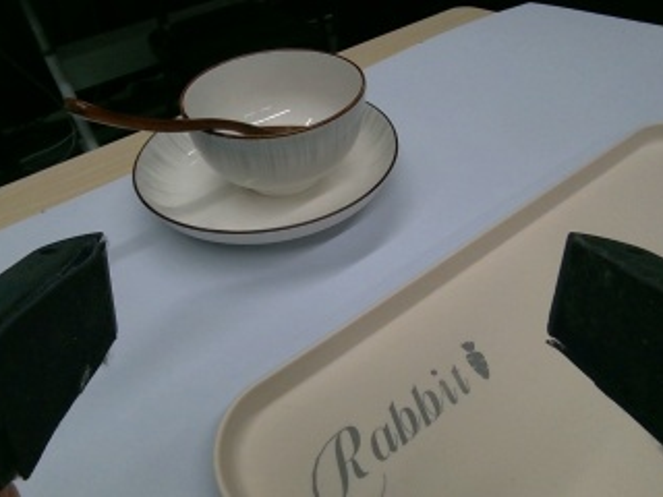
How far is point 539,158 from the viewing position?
329 millimetres

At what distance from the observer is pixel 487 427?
19.1 cm

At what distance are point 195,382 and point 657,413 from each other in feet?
0.612

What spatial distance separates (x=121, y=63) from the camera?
1407mm

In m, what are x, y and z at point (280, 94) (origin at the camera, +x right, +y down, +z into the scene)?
(-0.036, -0.109, 0.315)

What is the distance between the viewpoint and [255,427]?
0.194 m

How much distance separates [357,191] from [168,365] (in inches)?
6.15

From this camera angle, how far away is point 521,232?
0.893 feet

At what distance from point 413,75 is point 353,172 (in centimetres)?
17.7

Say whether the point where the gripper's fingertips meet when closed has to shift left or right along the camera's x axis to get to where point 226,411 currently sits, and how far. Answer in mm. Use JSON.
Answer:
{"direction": "left", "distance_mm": 47}

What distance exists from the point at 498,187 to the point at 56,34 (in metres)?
1.538

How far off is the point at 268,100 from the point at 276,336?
173 mm

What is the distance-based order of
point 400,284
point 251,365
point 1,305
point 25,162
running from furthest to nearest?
1. point 25,162
2. point 400,284
3. point 251,365
4. point 1,305

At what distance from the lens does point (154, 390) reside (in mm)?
211

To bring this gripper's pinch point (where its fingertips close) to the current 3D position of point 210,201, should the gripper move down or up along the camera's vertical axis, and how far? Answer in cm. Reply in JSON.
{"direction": "up", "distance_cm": 3.4}

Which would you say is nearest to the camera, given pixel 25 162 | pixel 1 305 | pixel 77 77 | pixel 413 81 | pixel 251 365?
pixel 1 305

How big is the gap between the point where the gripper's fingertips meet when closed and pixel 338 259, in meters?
0.156

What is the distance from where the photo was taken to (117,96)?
5.781 feet

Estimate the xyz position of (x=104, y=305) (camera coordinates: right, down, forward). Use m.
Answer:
(-0.044, 0.011, 0.084)

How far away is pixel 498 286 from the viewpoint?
0.800 ft

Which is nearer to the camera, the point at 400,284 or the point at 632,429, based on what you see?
the point at 632,429

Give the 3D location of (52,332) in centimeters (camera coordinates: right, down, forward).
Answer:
(-4.4, 1.3, 6.8)

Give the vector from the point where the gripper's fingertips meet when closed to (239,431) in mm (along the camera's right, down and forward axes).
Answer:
(-42, 77, 78)

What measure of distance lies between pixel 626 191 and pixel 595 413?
0.164 m

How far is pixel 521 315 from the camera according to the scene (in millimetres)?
231

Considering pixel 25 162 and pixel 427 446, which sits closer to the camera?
pixel 427 446

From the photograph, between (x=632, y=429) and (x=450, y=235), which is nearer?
(x=632, y=429)
